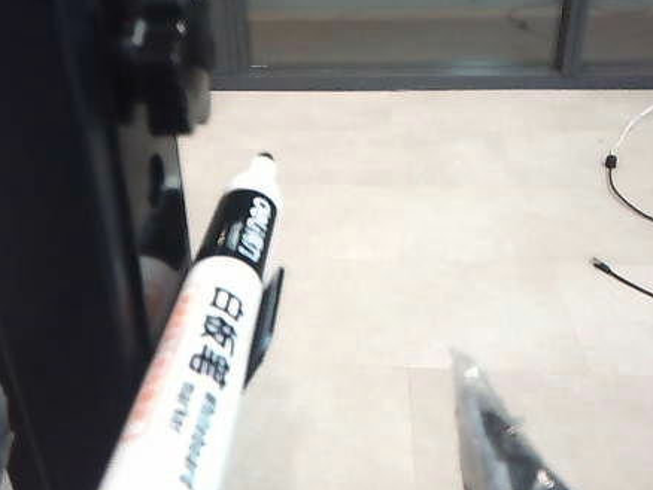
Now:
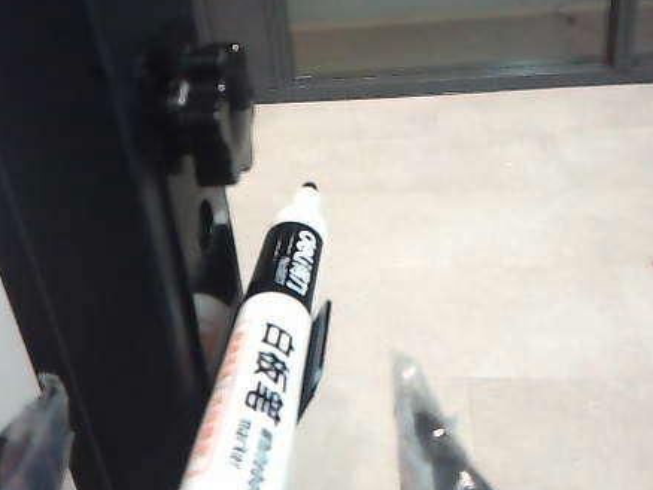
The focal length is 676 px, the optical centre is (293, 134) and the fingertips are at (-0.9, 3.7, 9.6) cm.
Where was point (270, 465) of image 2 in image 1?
[212, 430]
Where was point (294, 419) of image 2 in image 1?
[241, 384]
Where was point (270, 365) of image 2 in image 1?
[218, 329]
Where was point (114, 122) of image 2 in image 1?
[61, 57]
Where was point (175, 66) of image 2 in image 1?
[131, 5]
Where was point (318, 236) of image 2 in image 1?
[272, 204]
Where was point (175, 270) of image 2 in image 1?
[120, 227]
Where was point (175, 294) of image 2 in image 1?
[119, 252]
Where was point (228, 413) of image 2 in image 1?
[170, 376]
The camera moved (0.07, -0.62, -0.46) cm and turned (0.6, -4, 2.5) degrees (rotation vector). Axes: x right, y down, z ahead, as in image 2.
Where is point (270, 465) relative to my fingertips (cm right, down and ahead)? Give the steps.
Match in image 1: (212, 430)
Lens distortion: small
With the camera's turn undone = (212, 430) rotated by (-0.6, 4, -2.5) degrees = (272, 439)
Parallax in y = 439 - 465 = -26 px
Pixels from centre = 439 - 134 = 305 px
Depth = (focal length * move down - pixels from centre * move ahead) / parallax = (676 * (-0.62) - 305 * (-0.46)) / (-26) = (-419.12 - (-140.3)) / (-26) = -278.82 / (-26) = 10.7 cm
Right of the camera = (x - centre x) * depth / focal length = (270 - 293) * 10.7 / 676 = -0.4 cm
Down from the camera = (y - centre y) * depth / focal length = (465 - 134) * 10.7 / 676 = 5.2 cm
Offset = (right, down, depth) - fingertips = (-0.4, 5.2, 10.7) - (-0.9, 3.7, 9.6) = (0.5, 1.5, 1.1) cm
Would closing now pinch that exact spot? no
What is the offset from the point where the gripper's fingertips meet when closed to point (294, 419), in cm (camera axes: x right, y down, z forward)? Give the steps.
Match in image 1: (241, 384)
Lens distortion: small
With the camera's turn undone = (241, 384) rotated by (-0.6, 4, -2.5) degrees = (299, 392)
Parallax in y = 392 - 419 = -27 px
Pixels from centre = 392 - 134 = 258 px
Depth = (focal length * move down - pixels from centre * move ahead) / parallax = (676 * (-0.62) - 258 * (-0.46)) / (-27) = (-419.12 - (-118.68)) / (-27) = -300.44 / (-27) = 11.1 cm
Right of the camera = (x - centre x) * depth / focal length = (294 - 293) * 11.1 / 676 = 0.0 cm
Down from the camera = (y - centre y) * depth / focal length = (419 - 134) * 11.1 / 676 = 4.7 cm
Offset = (right, down, depth) - fingertips = (0.0, 4.7, 11.1) - (-0.9, 3.7, 9.6) = (0.9, 1.0, 1.5) cm
Would closing now pinch that exact spot? maybe
